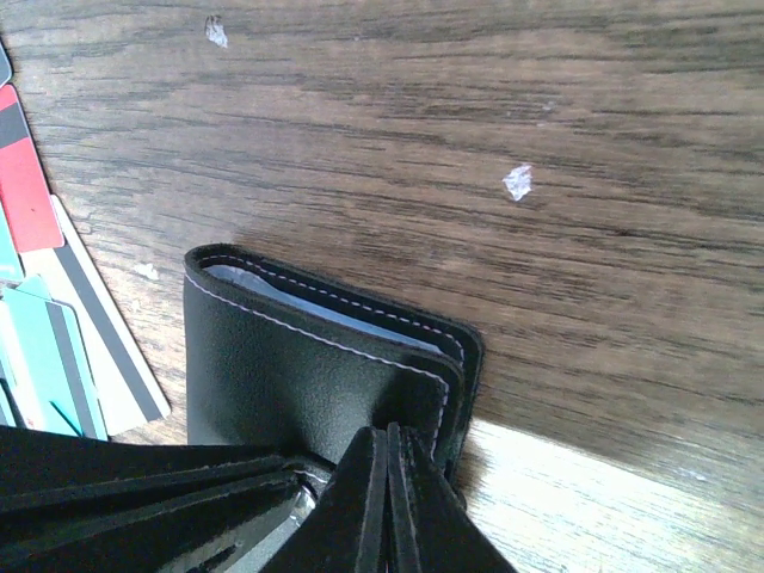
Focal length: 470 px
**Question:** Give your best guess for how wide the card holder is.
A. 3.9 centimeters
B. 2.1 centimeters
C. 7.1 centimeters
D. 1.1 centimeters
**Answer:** A. 3.9 centimeters

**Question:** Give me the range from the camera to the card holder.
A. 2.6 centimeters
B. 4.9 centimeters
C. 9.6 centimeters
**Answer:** C. 9.6 centimeters

